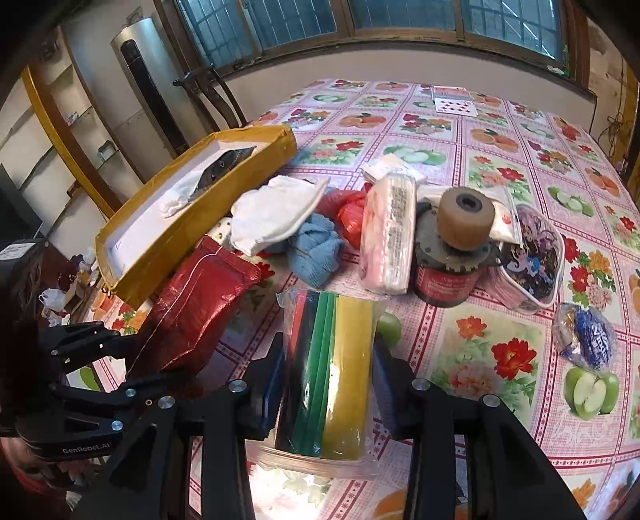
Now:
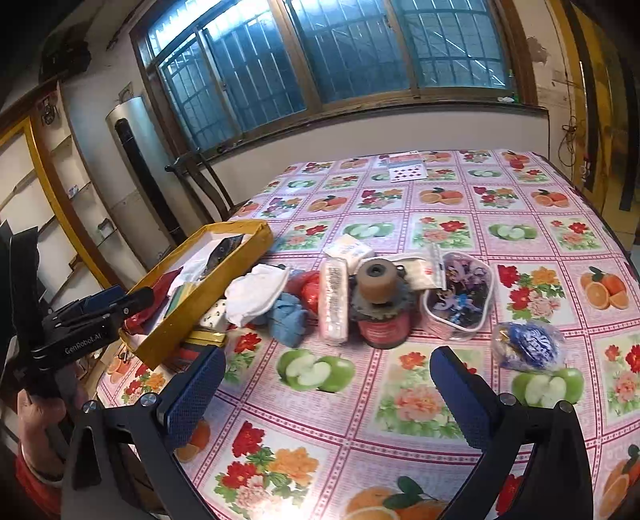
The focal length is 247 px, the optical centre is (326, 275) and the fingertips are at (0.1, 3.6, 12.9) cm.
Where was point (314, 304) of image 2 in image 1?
[355, 233]
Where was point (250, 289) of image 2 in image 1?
[265, 205]
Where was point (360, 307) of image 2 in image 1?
[429, 249]
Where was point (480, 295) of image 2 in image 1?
[549, 263]
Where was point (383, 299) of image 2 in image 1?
[475, 245]
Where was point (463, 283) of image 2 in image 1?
[535, 245]
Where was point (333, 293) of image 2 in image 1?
[396, 222]
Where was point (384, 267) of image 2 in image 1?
[478, 200]
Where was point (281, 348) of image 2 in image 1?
[302, 287]
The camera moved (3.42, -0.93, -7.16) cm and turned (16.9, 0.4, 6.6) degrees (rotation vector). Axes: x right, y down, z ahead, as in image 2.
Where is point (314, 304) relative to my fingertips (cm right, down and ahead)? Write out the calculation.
Match in image 1: (355, 233)
Lens distortion: small
Corrected for the turn = (355, 233) rotated by (-16.9, -0.4, -6.6) degrees = (352, 303)
Disparity in x = 352 - 314 = 38 px
Pixels from centre = 352 - 326 = 26 px
Depth = (focal length * move right - pixels from centre * move ahead) / disparity = (247 * 3.42 - 26 * (-7.16)) / 38 = (844.74 - (-186.16)) / 38 = 1030.9 / 38 = 27.1 cm
Right of the camera = (x - centre x) * depth / focal length = (314 - 326) * 27.1 / 247 = -1.3 cm
Down from the camera = (y - centre y) * depth / focal length = (304 - 275) * 27.1 / 247 = 3.2 cm
Offset = (right, down, depth) - fingertips = (-1.3, 3.2, 27.1) - (0.1, 3.6, 12.9) = (-1.4, -0.4, 14.2) cm
Between the fingers? no
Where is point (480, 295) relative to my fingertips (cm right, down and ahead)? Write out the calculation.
Match in image 1: (549, 263)
Lens distortion: too large to triangulate
Depth by eye: about 21.7 cm
Right of the camera: about 15.8 cm
Down from the camera: about 2.0 cm
Offset = (right, down, depth) - fingertips = (15.8, 2.0, 21.7) - (0.1, 3.6, 12.9) = (15.7, -1.6, 8.8) cm
Between the fingers? no
